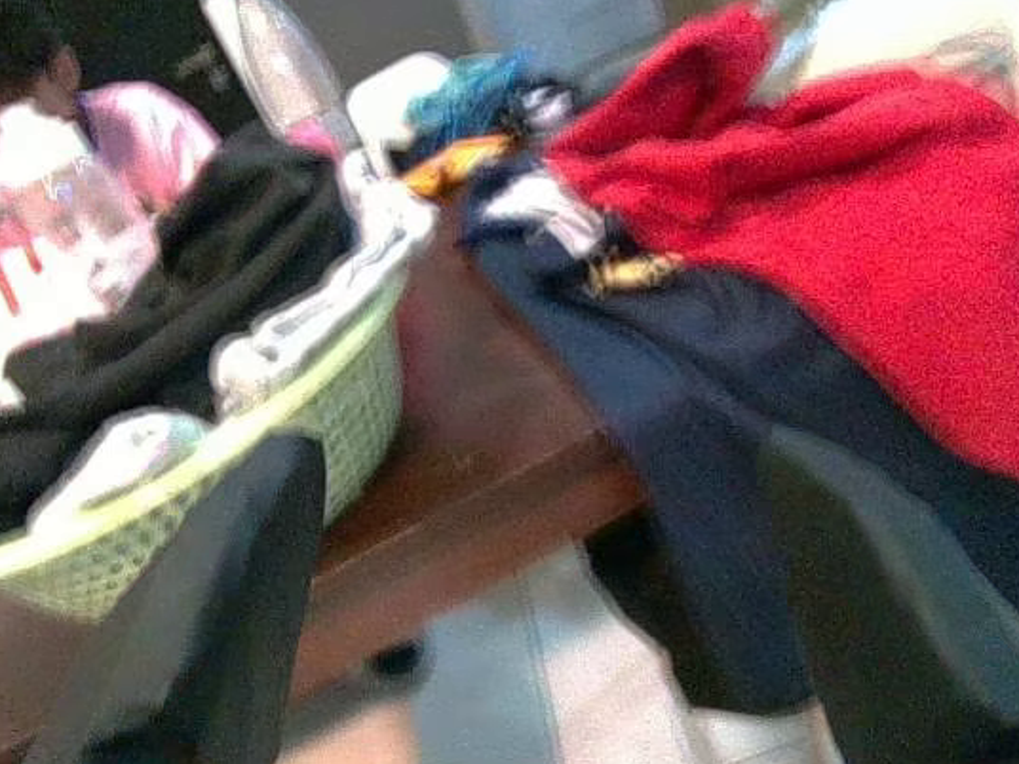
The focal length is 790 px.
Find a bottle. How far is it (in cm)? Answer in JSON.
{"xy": [295, 88], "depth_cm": 78.6}
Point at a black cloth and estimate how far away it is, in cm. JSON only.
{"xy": [257, 230], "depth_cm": 40.4}
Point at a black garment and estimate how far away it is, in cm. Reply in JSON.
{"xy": [949, 706], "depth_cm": 6.5}
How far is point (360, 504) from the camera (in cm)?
40.4
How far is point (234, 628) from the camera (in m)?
0.073
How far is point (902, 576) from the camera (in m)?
0.074
